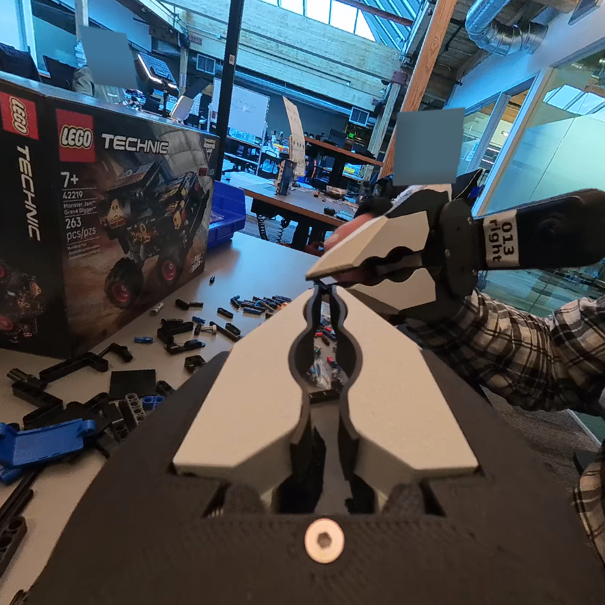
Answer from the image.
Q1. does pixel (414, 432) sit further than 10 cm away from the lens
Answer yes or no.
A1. no

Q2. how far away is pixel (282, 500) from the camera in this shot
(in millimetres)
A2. 203 mm

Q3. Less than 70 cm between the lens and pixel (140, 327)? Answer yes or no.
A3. yes

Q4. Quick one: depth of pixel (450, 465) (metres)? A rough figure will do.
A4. 0.06 m

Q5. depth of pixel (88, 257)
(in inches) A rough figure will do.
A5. 10 in

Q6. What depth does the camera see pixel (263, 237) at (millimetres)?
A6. 2365 mm

